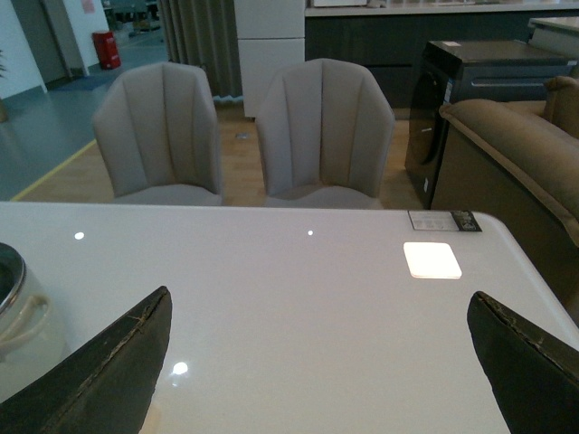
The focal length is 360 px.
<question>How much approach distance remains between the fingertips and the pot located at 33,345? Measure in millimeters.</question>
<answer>186 mm.</answer>
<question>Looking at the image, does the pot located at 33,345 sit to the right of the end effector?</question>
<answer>No.</answer>
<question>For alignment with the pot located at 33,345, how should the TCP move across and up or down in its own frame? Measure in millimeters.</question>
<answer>Left 283 mm and down 236 mm.</answer>
